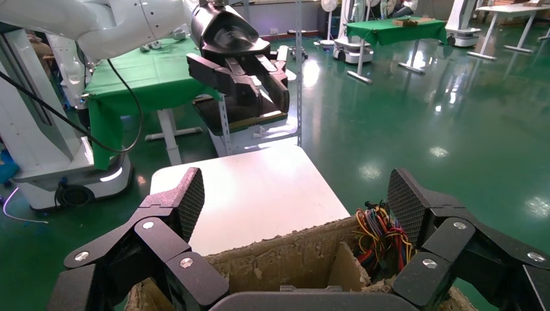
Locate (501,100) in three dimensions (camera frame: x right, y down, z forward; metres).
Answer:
(2.491, -0.644, 3.108)

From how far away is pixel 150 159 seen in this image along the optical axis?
7.709ft

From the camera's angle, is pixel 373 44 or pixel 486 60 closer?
pixel 373 44

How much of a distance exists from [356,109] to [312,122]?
0.566 metres

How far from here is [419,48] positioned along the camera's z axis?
506.8 centimetres

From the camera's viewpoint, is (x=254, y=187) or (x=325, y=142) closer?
(x=254, y=187)

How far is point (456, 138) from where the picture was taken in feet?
8.120

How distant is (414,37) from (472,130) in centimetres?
144.0

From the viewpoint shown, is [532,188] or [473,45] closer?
[532,188]

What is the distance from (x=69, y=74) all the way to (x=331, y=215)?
3.029 m

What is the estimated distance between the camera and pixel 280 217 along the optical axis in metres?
0.841

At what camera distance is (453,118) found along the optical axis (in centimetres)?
280.5

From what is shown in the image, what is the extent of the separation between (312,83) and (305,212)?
10.141 ft

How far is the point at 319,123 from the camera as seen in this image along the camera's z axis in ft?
9.085

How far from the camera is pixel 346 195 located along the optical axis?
189.0 cm

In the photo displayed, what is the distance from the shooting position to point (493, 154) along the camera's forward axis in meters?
2.259

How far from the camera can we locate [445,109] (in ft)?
9.710

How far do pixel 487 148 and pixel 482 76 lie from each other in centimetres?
204.8

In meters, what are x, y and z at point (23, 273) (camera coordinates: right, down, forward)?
(-1.336, 0.607, 1.479)

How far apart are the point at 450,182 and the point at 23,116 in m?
2.678

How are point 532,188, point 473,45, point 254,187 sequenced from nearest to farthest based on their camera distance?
point 254,187 → point 532,188 → point 473,45

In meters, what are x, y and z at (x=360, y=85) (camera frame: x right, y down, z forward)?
(1.075, -0.945, 3.626)

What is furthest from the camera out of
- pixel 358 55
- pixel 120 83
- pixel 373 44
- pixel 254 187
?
pixel 358 55
